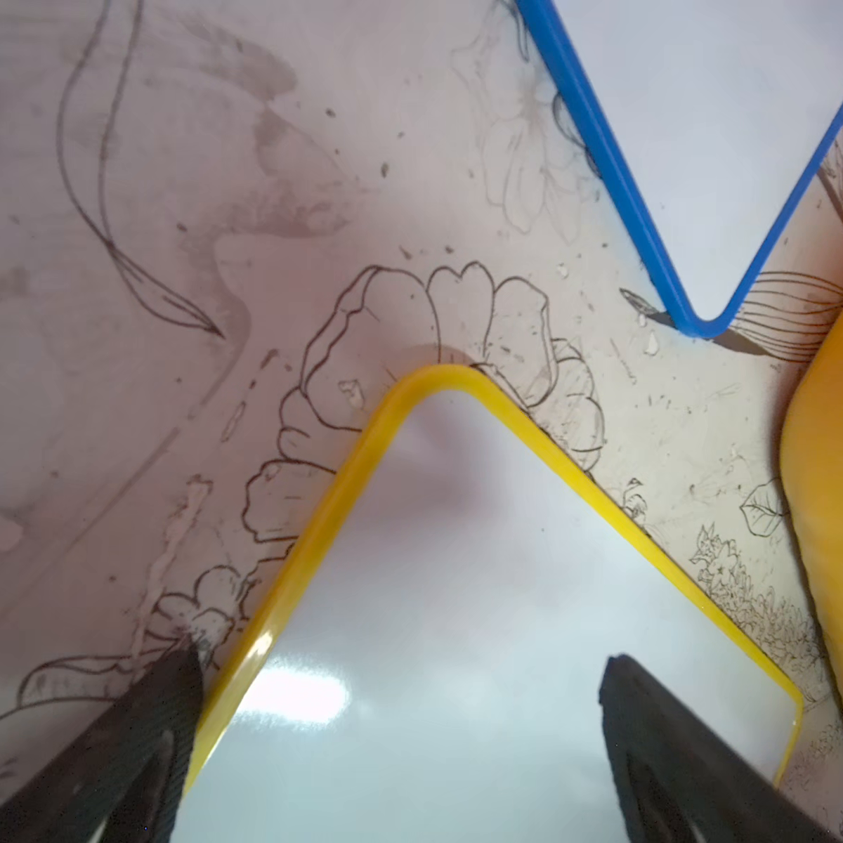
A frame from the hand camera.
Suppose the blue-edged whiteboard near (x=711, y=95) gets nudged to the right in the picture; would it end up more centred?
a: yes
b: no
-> b: no
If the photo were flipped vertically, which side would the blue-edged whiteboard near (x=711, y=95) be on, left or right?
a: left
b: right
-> b: right
